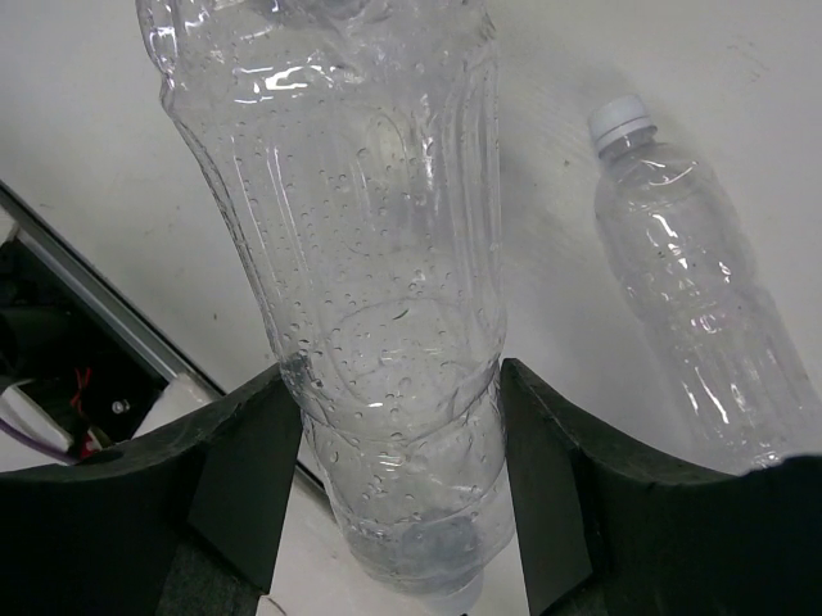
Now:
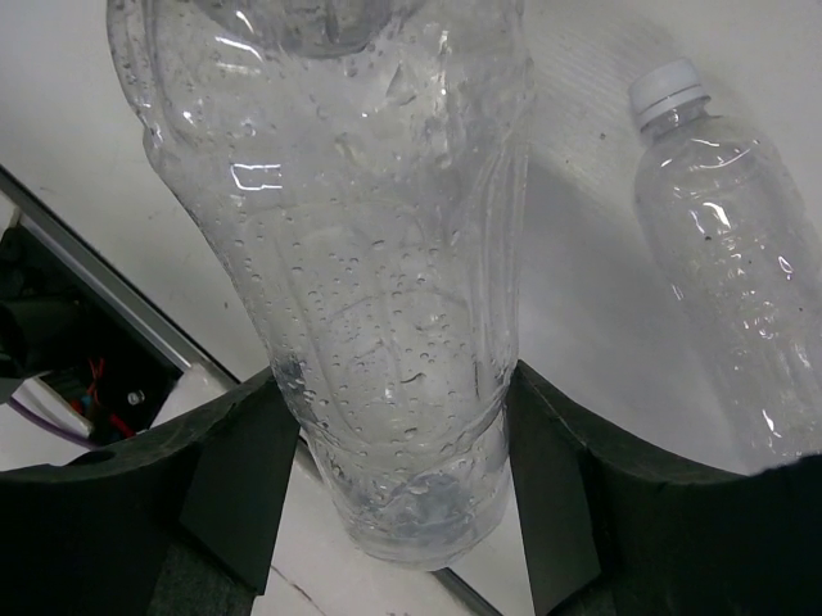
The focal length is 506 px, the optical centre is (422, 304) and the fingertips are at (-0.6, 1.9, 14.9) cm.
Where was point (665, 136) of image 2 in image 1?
[619, 159]
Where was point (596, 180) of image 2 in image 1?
[562, 201]
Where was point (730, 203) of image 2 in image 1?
[675, 215]
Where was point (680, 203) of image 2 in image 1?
[633, 215]
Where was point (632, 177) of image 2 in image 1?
[592, 198]
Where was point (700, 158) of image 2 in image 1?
[649, 177]
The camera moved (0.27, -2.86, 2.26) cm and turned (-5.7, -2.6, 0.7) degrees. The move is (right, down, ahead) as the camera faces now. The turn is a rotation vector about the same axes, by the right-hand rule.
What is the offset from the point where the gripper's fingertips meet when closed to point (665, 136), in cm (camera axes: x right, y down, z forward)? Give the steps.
In image 1: (619, 159)
Lens distortion: small
Corrected for the turn = (619, 159) rotated by (5.7, 2.6, -0.7) degrees = (651, 97)
Parallax in y = 97 - 136 = -39 px
Pixels from centre = 97 - 304 = -207 px
Depth = (focal length · move down - pixels from centre · move ahead) / parallax = (506 · (-2.86) - (-207) · 2.26) / (-39) = (-1447.16 - (-467.82)) / (-39) = -979.34 / (-39) = 25.1 cm
Right of the camera ≈ 12.3 cm
Down from the camera ≈ -8.5 cm
From the fingertips = (right, down, depth) - fingertips = (12.3, -8.5, 25.1) - (-0.6, 1.9, 14.9) = (12.9, -10.4, 10.2) cm
If I closed now, would that point be between the fingertips? no
